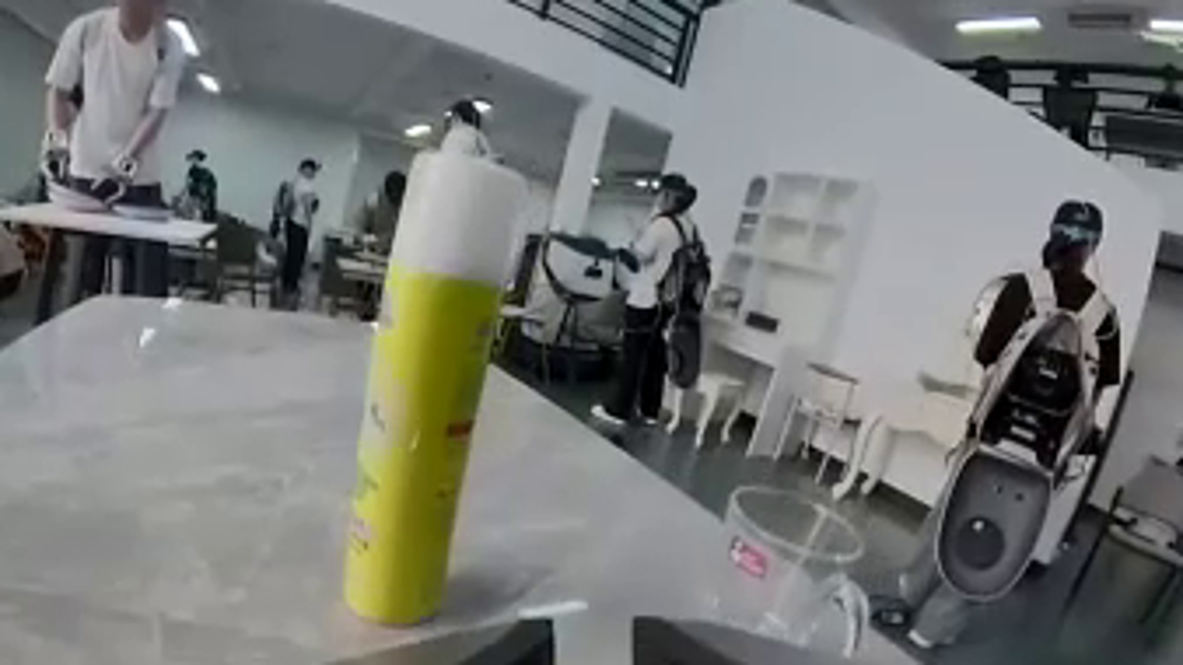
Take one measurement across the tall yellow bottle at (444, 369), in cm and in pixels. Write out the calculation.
Actual size ≈ 5.2 cm
Edges: (372, 354), (484, 378)
Size in the image = √((484 − 372)² + (378 − 354)²) = 115 px
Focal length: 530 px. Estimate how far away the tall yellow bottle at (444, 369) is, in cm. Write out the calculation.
Distance from the camera = focal length × actual size / size in the image = 530 × 5.2 / 115 = 24.0 cm
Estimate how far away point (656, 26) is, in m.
4.750
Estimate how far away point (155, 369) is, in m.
0.481
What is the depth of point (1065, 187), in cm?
217.0
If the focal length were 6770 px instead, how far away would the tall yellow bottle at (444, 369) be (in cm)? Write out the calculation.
Distance from the camera = focal length × actual size / size in the image = 6770 × 5.2 / 115 = 306.1 cm
